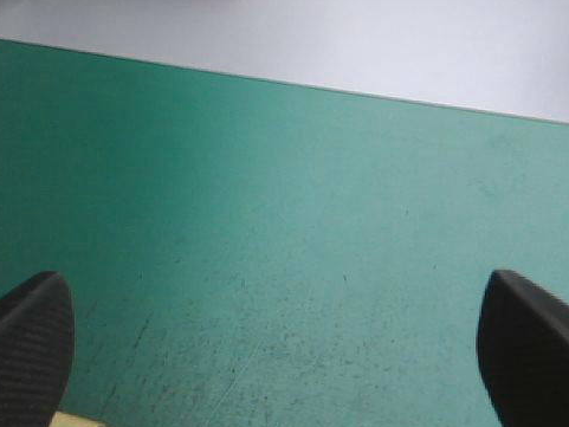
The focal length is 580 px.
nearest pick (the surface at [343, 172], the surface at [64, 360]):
The surface at [64, 360].
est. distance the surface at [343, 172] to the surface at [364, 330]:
0.157 metres.
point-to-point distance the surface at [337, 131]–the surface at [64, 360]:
0.491 metres.
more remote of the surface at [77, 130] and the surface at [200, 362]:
The surface at [77, 130].
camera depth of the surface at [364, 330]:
0.476 metres.
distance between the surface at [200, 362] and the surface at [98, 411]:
0.079 metres.
